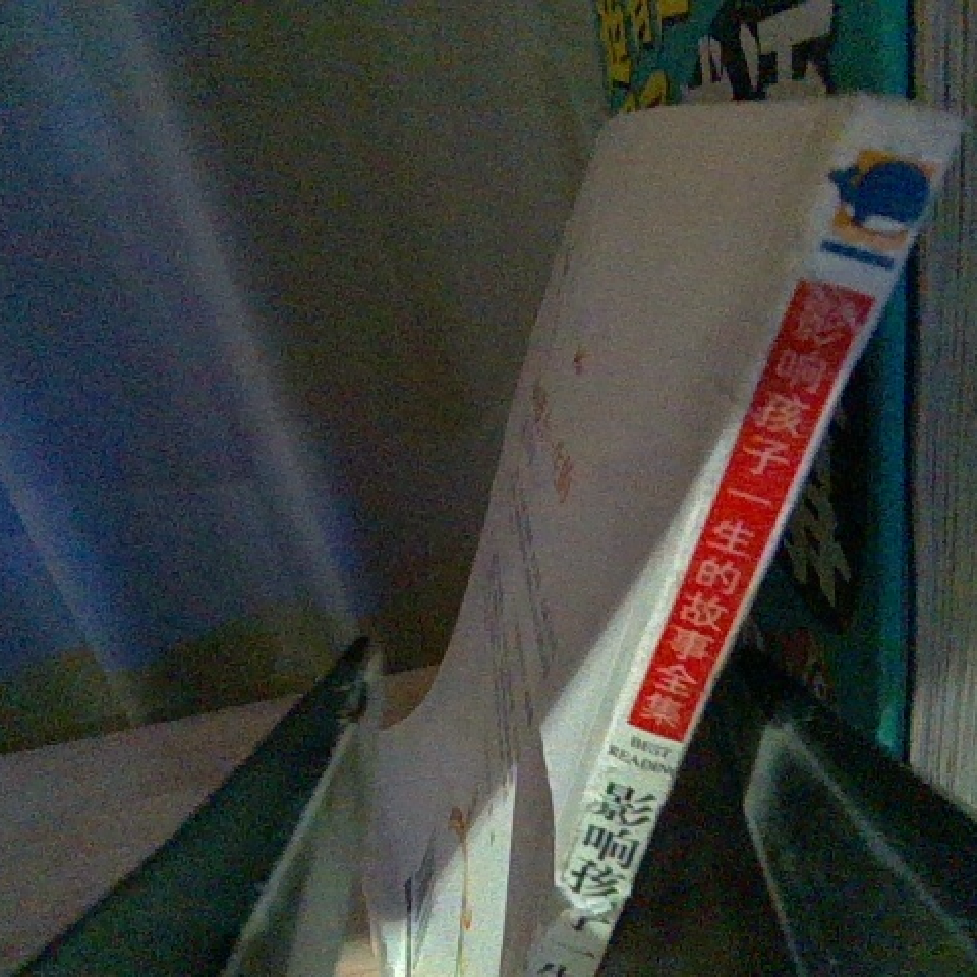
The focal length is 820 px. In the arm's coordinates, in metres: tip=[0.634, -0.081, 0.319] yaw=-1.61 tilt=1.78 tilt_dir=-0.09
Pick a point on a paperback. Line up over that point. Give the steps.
Paperback: pixel (640, 570)
Going straight down, the gripper lands at: (547, 670)
Gap right in the picture ≈ 0.012 m
Gap up in the picture ≈ -0.017 m (measured parallel to the ground, though from here the point appears above the landing spot)
Picture right, in the arm's axes = (cos(yaw), sin(yaw)) = (cos(-1.61), sin(-1.61)) = (-0.039, -0.999)
Picture up, in the arm's axes = (-sin(yaw), cos(yaw)) = (0.999, -0.039)
Move = gap right × picture right + gap up × picture up = 0.012 × (-0.039, -0.999) + (-0.017) × (0.999, -0.039) = (-0.017, -0.011) m
New position = tip + move = (0.634, -0.081) + (-0.017, -0.011) = (0.617, -0.092) m
Length of the move = √((-0.017)² + (-0.011)²) = 0.02025 m
Already lined up (within 0.02 m)? 0.02025 ≥ 0.02, so no
